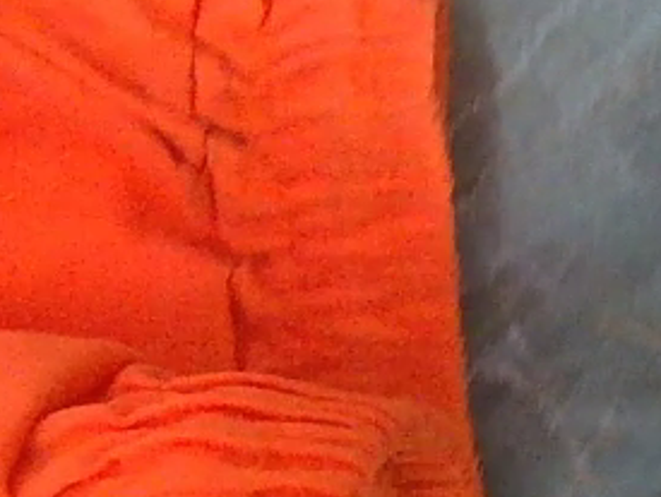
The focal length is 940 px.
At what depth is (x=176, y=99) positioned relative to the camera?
167 millimetres

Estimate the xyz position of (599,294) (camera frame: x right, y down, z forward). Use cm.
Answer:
(4.5, 0.8, 16.4)

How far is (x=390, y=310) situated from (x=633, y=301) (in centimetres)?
4.2

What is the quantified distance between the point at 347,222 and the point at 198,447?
6.8 centimetres

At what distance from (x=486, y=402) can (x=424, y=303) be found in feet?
0.10

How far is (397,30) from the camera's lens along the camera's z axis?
0.16m

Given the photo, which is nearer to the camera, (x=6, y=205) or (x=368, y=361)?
(x=368, y=361)

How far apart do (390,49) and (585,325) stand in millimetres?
57

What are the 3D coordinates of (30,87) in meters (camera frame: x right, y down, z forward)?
(-0.055, -0.030, 0.172)

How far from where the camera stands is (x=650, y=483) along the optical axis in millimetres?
164

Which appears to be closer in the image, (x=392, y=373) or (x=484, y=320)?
(x=392, y=373)

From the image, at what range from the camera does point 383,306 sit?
153 mm

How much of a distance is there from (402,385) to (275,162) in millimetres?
43

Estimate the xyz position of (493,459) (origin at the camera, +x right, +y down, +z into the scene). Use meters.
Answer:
(0.030, 0.039, 0.173)

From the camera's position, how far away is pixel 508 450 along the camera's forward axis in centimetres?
17.2

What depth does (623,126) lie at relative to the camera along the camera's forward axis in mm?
161

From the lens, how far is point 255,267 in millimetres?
161

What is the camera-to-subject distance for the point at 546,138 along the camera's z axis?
0.17 metres

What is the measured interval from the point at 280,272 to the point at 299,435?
0.214 feet

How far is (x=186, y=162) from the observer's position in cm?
16.7

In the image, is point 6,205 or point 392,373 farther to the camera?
point 6,205
